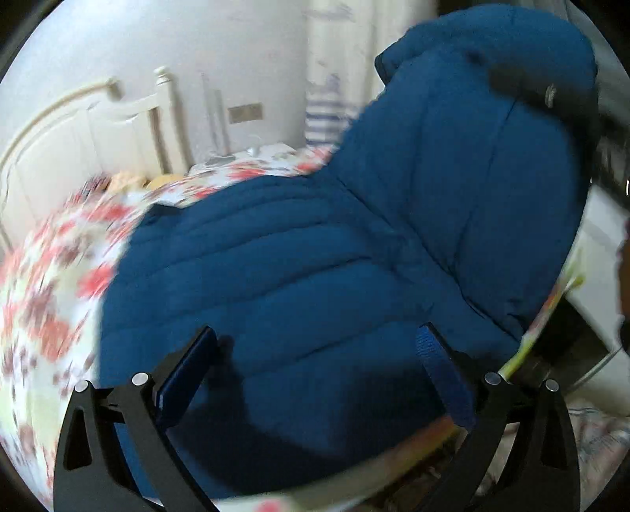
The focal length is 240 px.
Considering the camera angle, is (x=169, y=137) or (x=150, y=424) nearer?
(x=150, y=424)

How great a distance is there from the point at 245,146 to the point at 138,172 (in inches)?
22.63

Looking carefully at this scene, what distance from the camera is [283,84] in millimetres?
1001

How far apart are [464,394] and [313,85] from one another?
1.12 m

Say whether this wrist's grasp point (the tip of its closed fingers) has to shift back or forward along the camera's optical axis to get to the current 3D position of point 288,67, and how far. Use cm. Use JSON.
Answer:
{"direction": "forward", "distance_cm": 82.1}

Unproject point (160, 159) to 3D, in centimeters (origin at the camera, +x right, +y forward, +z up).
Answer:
(-76.6, 93.3, 49.1)

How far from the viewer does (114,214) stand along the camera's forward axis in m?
0.36

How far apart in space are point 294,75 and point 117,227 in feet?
3.74

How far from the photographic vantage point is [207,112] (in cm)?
93.1

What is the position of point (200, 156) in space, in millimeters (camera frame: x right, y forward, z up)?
(-589, 1050, 522)

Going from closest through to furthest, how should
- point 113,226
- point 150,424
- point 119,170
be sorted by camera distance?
point 150,424, point 113,226, point 119,170

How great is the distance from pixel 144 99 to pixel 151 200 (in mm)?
812

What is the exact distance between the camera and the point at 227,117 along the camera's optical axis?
1.00 metres

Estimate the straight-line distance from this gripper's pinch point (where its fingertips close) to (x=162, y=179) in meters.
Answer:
1.13

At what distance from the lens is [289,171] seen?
1.378ft

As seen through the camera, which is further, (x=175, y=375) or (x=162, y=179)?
(x=162, y=179)

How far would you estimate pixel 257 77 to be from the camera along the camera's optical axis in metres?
0.93

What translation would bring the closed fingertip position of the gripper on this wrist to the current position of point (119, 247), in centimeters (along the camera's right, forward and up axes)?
(-31.0, 15.8, 5.4)

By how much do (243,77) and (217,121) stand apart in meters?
0.26

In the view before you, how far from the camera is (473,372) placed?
2.48 inches

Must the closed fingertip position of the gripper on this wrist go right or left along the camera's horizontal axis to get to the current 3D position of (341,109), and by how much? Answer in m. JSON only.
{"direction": "right", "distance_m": 0.107}

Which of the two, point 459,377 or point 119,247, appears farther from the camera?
point 119,247

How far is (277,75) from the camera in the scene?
3.144 ft

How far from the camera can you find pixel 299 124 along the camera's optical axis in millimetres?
1174

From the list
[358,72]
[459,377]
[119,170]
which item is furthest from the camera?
[119,170]

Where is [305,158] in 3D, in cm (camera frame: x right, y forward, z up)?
(-2.3, 47.9, 21.2)

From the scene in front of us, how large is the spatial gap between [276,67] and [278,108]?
0.779 ft
